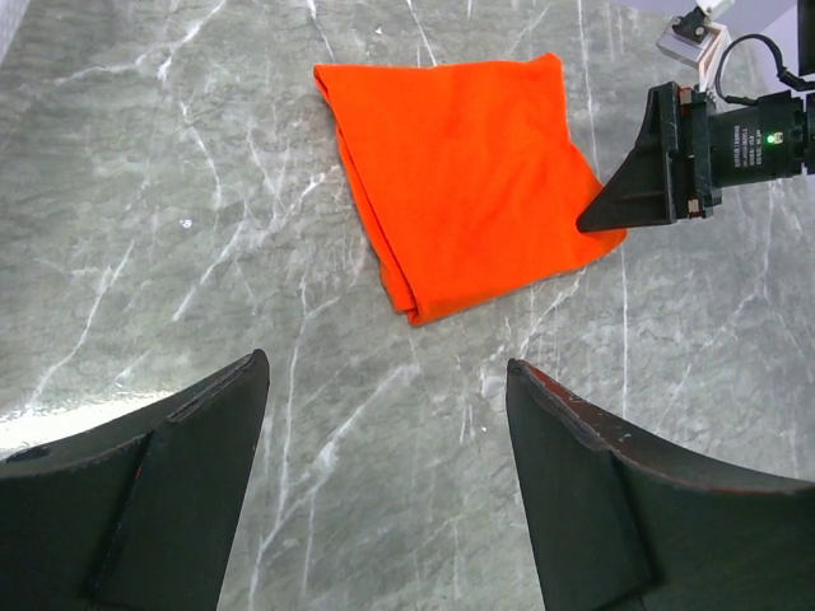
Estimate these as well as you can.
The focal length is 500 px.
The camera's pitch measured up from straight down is 28°.
